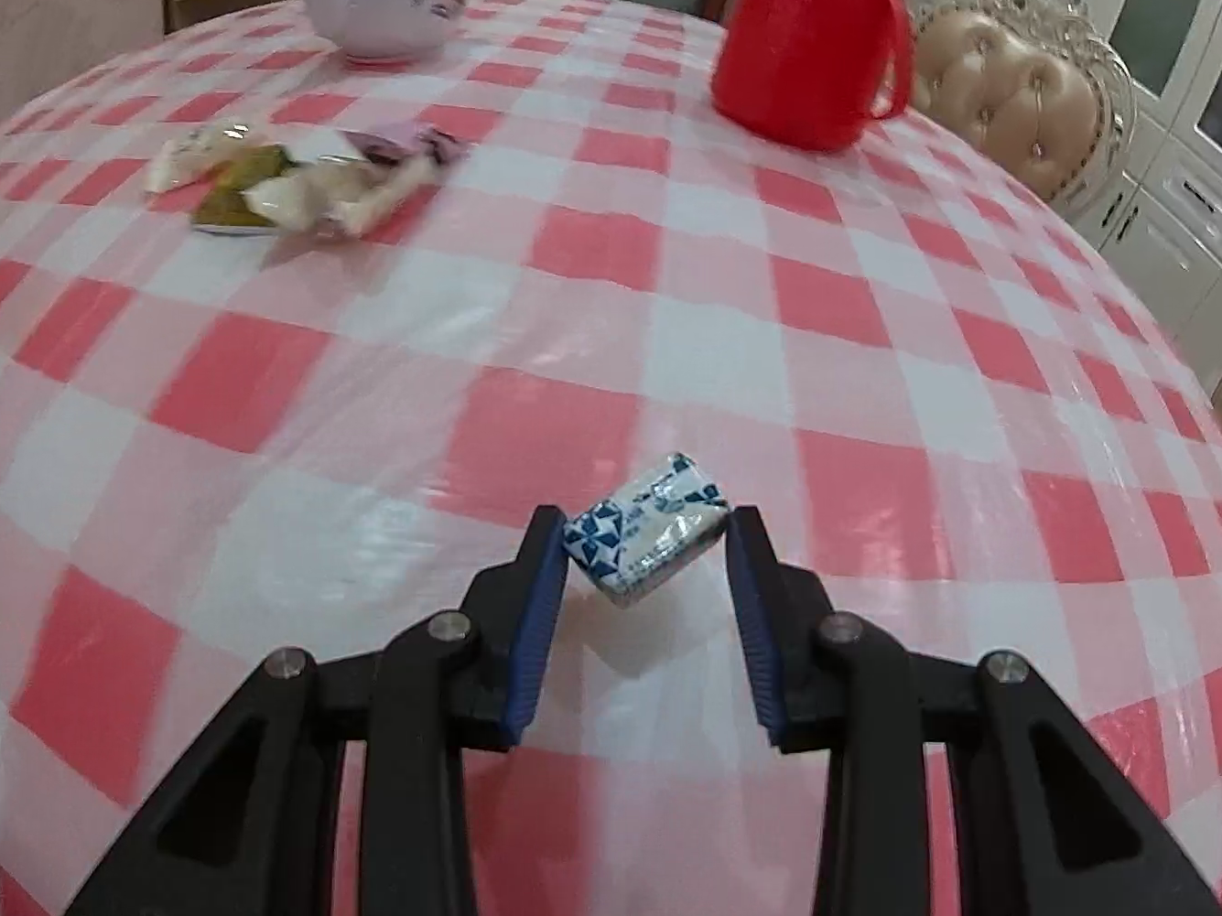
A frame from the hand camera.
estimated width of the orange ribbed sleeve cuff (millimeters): orange ribbed sleeve cuff not visible
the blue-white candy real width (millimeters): 22
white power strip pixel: not in frame
